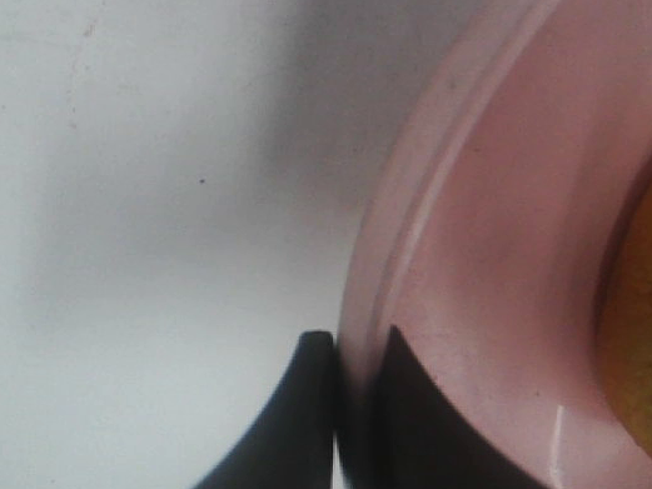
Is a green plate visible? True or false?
False
From this vantage point, how far off is the point at (454, 322), in cm?
13.1 centimetres
